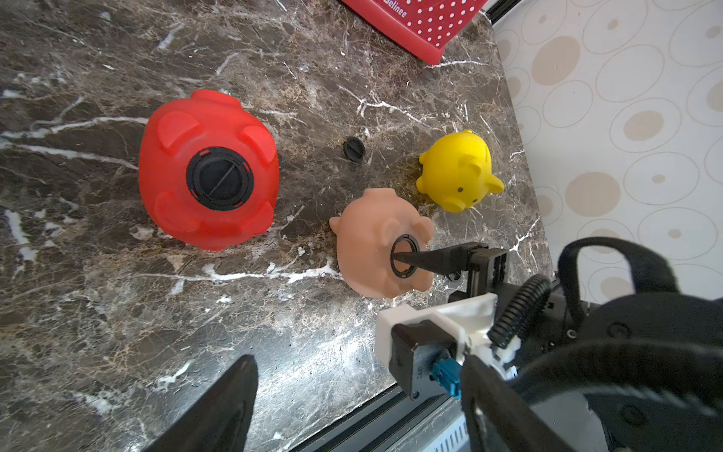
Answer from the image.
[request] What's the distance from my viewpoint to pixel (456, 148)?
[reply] 37.4 centimeters
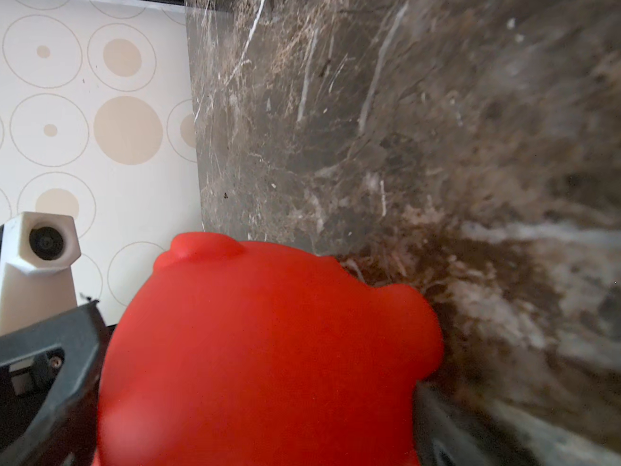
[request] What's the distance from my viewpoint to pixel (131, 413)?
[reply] 7.1 centimeters
